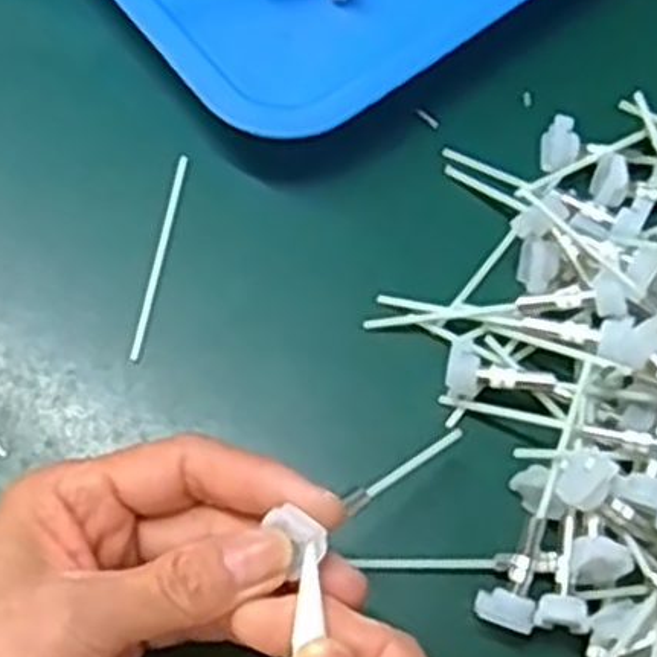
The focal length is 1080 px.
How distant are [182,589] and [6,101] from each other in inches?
8.73

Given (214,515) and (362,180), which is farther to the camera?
(362,180)

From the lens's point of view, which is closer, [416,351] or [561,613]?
[561,613]

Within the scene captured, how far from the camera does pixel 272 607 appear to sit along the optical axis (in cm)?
27.4

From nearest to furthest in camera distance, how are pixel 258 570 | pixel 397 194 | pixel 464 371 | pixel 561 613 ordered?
1. pixel 258 570
2. pixel 561 613
3. pixel 464 371
4. pixel 397 194

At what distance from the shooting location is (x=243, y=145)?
1.313ft

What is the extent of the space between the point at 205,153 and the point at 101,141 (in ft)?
0.13

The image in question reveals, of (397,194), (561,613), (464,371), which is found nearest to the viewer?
(561,613)

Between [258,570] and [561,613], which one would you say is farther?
[561,613]

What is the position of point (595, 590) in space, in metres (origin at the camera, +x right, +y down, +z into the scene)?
(0.084, 0.082, 0.338)

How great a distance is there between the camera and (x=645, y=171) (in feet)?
1.30

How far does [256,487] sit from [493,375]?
11.0 cm

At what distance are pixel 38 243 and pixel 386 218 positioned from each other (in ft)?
0.41

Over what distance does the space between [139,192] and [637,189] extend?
0.590ft

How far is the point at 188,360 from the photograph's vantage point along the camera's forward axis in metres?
0.37

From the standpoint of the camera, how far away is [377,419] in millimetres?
366

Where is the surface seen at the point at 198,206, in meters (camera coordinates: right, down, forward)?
(-0.047, -0.044, 0.389)

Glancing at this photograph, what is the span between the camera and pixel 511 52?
0.42 metres

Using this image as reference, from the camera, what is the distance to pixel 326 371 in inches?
14.61

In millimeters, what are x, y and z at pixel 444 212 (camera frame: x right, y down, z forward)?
(42, -42, 394)

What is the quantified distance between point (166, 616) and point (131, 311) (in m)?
0.14

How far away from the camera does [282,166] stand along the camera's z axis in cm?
39.8

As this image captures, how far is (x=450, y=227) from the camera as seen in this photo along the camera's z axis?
39.2 cm
